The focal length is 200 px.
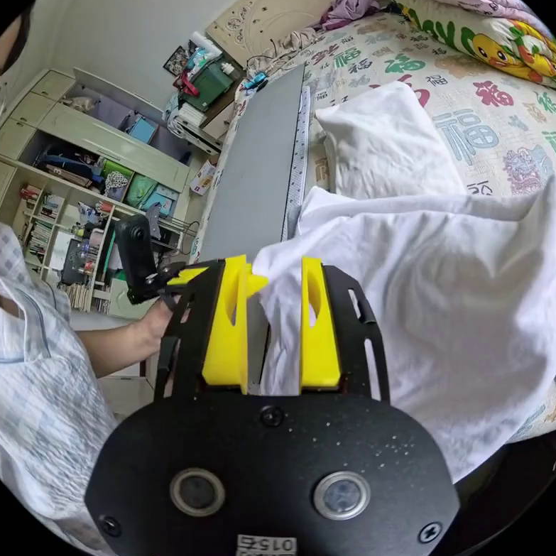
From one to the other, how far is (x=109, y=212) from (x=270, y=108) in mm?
2100

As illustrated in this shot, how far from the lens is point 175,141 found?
229.7cm

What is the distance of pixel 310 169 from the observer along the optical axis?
524 mm

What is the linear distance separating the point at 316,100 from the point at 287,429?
2.993 ft

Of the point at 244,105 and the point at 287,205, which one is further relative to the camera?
the point at 244,105

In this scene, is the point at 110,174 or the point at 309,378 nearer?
the point at 309,378

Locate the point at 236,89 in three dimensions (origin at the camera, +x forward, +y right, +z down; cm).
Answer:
(119.6, -35.2, -157.9)

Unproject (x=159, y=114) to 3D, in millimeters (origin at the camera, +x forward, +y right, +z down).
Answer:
(1679, -1466, -1979)

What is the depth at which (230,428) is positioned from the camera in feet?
0.145

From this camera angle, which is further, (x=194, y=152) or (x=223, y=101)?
(x=194, y=152)

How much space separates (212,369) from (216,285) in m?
0.043

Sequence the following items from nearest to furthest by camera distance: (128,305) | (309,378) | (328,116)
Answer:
1. (309,378)
2. (328,116)
3. (128,305)

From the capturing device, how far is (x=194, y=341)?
0.232 feet

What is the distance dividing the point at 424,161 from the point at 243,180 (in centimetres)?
65.0

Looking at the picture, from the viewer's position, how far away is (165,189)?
7.140 feet

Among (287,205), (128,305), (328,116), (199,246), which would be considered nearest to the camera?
(328,116)

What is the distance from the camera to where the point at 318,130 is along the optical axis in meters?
0.533

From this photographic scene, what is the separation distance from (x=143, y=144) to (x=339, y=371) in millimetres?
2923

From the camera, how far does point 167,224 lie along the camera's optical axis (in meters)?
2.075

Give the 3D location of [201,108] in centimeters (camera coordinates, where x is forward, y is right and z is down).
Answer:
(146.8, -76.9, -167.3)

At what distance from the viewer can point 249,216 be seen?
0.642 m

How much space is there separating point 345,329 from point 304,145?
25.90 inches

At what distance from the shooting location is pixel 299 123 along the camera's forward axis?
60.2 centimetres
